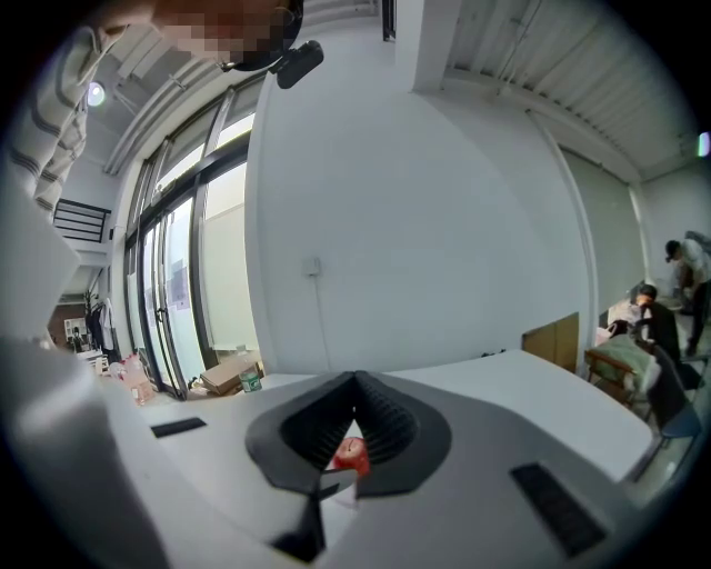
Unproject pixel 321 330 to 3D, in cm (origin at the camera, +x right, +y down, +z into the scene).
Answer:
(-17.3, 21.5, 78.3)

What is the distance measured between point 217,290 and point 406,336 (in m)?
1.532

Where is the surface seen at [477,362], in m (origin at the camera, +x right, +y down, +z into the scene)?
(0.473, 0.305, 0.548)

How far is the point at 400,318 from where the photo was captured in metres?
0.745

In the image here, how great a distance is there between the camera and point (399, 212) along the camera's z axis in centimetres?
74.2

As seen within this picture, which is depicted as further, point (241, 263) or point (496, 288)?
point (241, 263)

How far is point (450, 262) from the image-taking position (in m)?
0.722

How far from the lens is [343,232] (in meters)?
0.767

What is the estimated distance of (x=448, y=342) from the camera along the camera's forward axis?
2.366 ft

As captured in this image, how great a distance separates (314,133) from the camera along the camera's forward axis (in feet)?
2.535

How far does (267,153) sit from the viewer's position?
80.2 centimetres

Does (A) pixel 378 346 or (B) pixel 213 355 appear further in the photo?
(B) pixel 213 355

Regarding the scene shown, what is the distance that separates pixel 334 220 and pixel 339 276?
0.885 ft

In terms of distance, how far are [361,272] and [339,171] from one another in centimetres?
54.0

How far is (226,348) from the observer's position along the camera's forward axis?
121.2 centimetres

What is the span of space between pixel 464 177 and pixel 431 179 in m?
0.199

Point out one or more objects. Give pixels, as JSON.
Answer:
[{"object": "apple", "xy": [352, 455]}]

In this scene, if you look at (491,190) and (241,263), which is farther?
(241,263)
